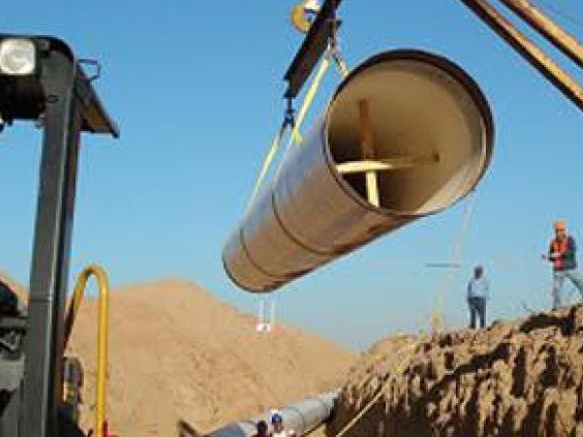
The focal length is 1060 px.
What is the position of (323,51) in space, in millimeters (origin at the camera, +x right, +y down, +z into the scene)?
(238, -1256, 7923)

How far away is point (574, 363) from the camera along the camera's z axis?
1162cm

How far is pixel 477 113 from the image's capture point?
21.5ft

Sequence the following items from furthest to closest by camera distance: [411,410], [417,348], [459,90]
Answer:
[417,348]
[411,410]
[459,90]

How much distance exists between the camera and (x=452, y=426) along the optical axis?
48.7 feet

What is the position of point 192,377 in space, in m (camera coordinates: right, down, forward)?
(-2.47, 4.01, 26.97)

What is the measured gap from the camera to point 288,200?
7.00m

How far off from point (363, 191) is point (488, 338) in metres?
10.7

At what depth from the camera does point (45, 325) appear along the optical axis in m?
3.69

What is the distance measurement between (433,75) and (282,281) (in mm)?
3008

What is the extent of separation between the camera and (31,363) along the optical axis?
367 cm

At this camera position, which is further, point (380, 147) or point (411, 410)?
point (411, 410)

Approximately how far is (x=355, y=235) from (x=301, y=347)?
3377 centimetres

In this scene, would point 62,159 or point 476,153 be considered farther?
point 476,153

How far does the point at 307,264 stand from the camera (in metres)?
8.02

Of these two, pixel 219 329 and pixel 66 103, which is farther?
pixel 219 329

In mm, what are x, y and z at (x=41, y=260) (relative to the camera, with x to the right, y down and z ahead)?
(-853, 145, 3696)

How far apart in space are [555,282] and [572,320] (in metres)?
3.92

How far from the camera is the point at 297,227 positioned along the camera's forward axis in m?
7.16

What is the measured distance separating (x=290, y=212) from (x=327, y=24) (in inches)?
57.7

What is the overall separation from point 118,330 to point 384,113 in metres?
22.2

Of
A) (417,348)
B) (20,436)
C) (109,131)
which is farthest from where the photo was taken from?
(417,348)

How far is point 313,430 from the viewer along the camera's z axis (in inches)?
921
